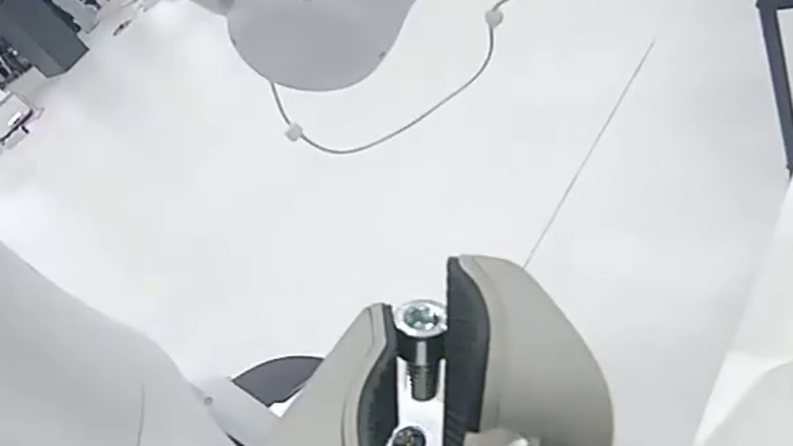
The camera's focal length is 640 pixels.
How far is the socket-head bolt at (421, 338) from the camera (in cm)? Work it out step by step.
Physical span: about 1.8 cm
Edges: (418, 299), (427, 400)
Span in pixels = sqrt((427 - 418)^2 + (400 - 299)^2) = 101 px
Distance from the camera = focal length * physical span / span in pixels = 640 * 1.8 / 101 = 11.4 cm
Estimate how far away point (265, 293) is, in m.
1.952
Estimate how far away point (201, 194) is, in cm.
254.5
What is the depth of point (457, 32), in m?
2.352
